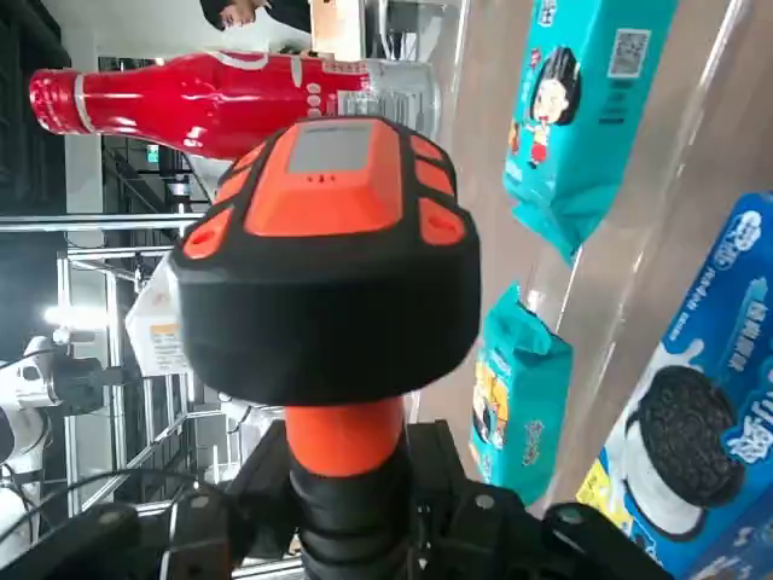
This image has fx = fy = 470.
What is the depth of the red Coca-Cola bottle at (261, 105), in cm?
21.5
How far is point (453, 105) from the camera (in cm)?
22.3
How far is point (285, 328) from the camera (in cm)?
7.2
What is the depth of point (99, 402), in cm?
84.2
